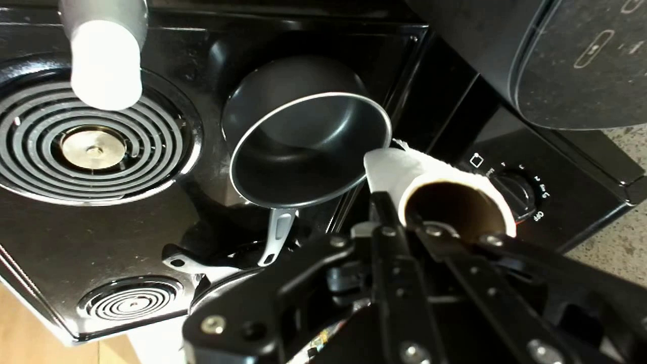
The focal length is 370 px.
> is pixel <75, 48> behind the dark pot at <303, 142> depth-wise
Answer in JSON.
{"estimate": false}
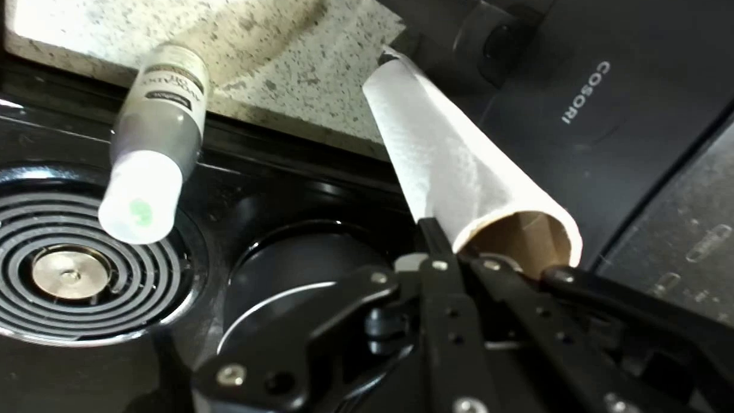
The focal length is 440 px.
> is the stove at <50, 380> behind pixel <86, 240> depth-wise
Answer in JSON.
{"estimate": true}
